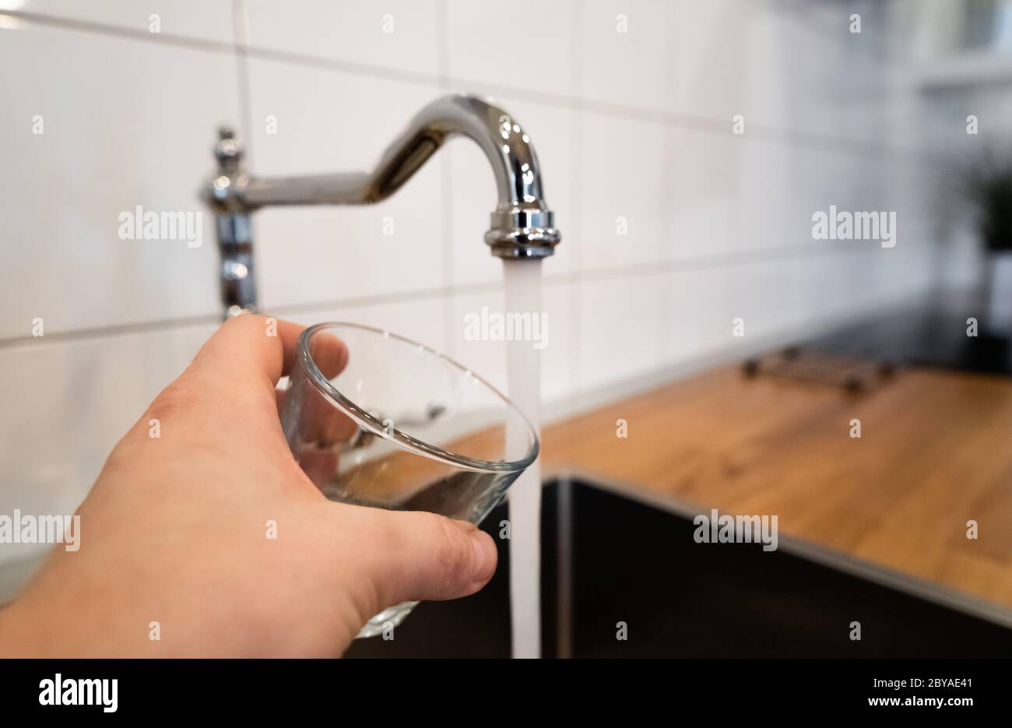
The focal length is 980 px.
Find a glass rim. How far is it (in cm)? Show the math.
Location: (395, 432)
Edge pixels: (297, 349), (530, 462)
Size in the image = sqrt((530 - 297)^2 + (462 - 349)^2) = 259 px
Real size ≈ 7.2 cm
Depth = focal length * real size / size in the image = 980 * 7.2 / 259 = 27.2 cm
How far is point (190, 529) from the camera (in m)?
0.25
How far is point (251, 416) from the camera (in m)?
0.28
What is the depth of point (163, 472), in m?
0.26
